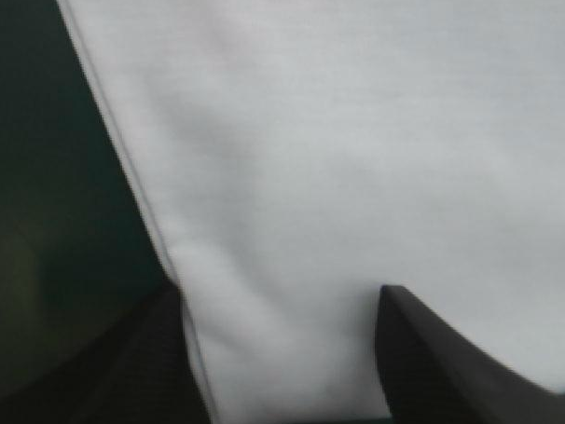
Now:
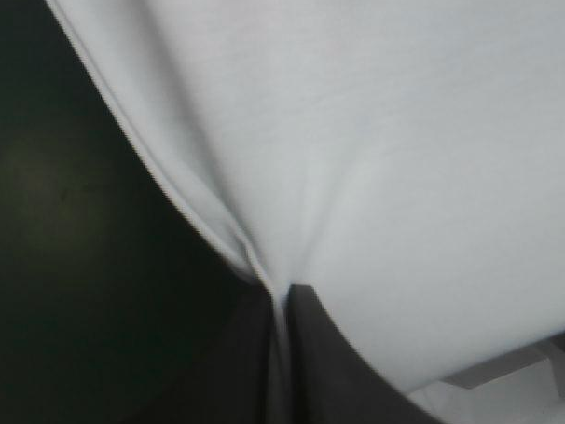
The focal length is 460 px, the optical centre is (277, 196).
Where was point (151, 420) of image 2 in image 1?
on the gripper
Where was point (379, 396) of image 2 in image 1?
on the gripper
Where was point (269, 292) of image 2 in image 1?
on the gripper
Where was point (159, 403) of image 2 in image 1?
on the gripper
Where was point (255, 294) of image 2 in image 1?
on the gripper
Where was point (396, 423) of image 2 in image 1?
on the gripper
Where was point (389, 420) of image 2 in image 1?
on the gripper
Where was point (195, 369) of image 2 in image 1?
on the gripper
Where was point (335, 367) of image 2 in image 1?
on the gripper
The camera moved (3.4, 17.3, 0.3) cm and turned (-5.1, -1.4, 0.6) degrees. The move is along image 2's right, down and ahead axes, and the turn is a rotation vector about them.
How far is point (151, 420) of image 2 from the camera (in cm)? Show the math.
Match in image 1: it moves with the camera, so can't triangulate
Depth ≈ 6.3 cm
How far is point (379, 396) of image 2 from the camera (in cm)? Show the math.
Match in image 1: it moves with the camera, so can't triangulate
Depth ≈ 7.0 cm
